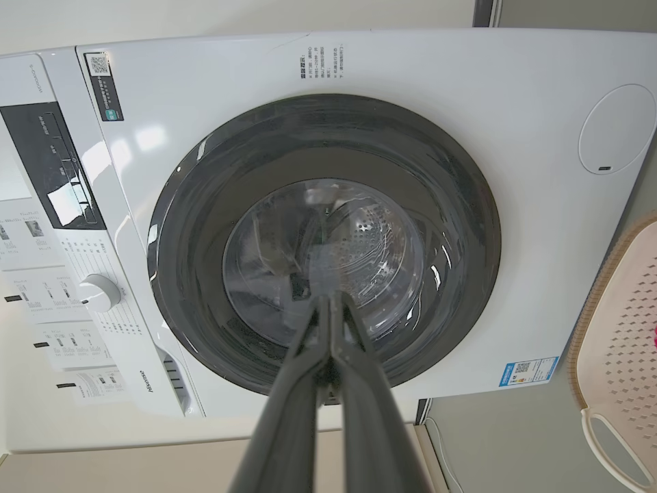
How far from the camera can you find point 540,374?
2.210 feet

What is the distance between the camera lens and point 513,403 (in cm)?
87.4

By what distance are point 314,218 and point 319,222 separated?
10mm

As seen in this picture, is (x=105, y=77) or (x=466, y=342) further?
(x=466, y=342)

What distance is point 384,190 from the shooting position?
46.6 centimetres

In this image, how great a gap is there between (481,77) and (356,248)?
286 mm

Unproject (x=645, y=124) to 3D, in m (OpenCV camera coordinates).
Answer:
(0.443, -0.172, 0.474)

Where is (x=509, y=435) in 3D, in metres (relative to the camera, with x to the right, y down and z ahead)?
(0.512, 0.535, 0.908)

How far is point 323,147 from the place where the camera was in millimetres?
428

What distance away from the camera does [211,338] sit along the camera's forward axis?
554mm

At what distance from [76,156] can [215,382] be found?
0.443 meters

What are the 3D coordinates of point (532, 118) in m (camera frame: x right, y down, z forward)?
(0.267, -0.167, 0.454)

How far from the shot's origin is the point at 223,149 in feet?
1.369

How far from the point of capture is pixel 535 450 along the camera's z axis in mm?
780

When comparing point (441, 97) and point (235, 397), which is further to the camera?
point (235, 397)

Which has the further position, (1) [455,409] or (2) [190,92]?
(1) [455,409]

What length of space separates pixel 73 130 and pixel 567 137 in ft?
2.164

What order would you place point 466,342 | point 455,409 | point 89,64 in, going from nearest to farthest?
point 89,64 < point 466,342 < point 455,409

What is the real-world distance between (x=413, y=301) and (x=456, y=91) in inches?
12.17

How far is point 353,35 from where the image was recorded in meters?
0.390

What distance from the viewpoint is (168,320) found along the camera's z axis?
0.530 meters

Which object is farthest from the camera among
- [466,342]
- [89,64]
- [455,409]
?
[455,409]

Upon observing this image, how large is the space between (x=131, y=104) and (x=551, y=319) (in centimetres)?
73.9
